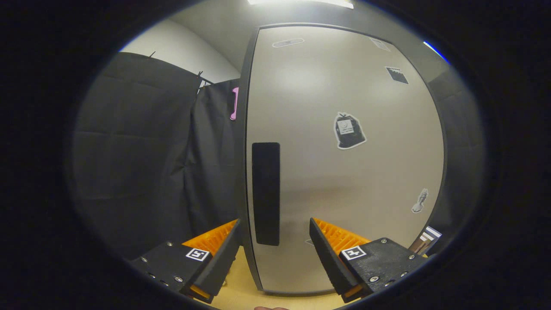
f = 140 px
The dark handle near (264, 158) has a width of 3.1 cm.
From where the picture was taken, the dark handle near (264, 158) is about 15.9 cm away.
